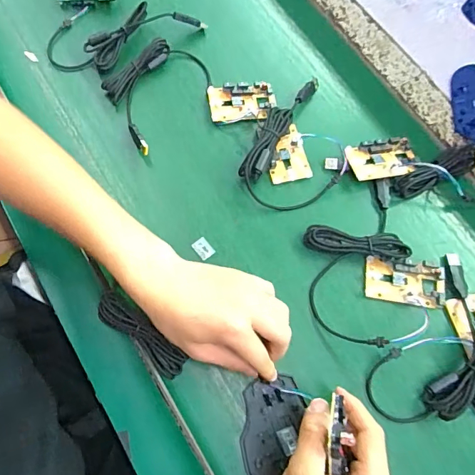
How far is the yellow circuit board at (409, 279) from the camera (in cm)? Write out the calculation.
Opposite edges: (364, 278), (445, 287)
Real span ≈ 8.3 cm
Span in pixels = √((445 − 364)² + (287 − 278)²) = 81 px
Focal length ≈ 420 px
Distance = focal length × real span / span in pixels = 420 × 8.3 / 81 = 43.0 cm
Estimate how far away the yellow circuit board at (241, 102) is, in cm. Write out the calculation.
Opposite edges: (208, 105), (275, 98)
Real span ≈ 7.9 cm
Span in pixels = √((275 − 208)² + (105 − 98)²) = 67 px
Distance = focal length × real span / span in pixels = 420 × 7.9 / 67 = 49.5 cm
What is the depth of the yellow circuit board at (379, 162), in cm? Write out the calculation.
Opposite edges: (347, 164), (414, 154)
Real span ≈ 7.5 cm
Span in pixels = √((414 − 347)² + (164 − 154)²) = 68 px
Distance = focal length × real span / span in pixels = 420 × 7.5 / 68 = 46.3 cm
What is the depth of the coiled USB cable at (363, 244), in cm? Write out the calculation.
Opposite edges: (302, 236), (411, 250)
Real span ≈ 11.3 cm
Span in pixels = √((411 − 302)² + (250 − 236)²) = 110 px
Distance = focal length × real span / span in pixels = 420 × 11.3 / 110 = 43.1 cm
